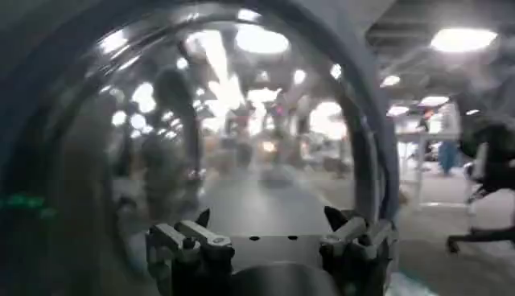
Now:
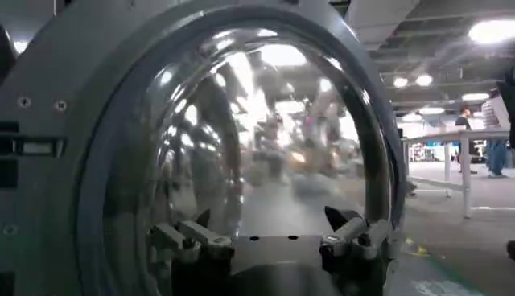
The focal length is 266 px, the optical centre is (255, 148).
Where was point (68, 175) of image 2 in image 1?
out of view
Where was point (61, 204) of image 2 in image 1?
out of view
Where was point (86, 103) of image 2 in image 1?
out of view
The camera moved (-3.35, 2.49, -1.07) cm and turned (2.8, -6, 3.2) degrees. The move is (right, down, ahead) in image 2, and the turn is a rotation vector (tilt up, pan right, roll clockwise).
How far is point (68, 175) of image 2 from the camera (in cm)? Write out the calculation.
Same point in image 1: out of view, so can't triangulate
Depth by eye ≈ 14.2 cm
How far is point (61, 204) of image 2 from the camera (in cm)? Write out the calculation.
Same point in image 1: out of view, so can't triangulate
Depth by eye ≈ 14.1 cm
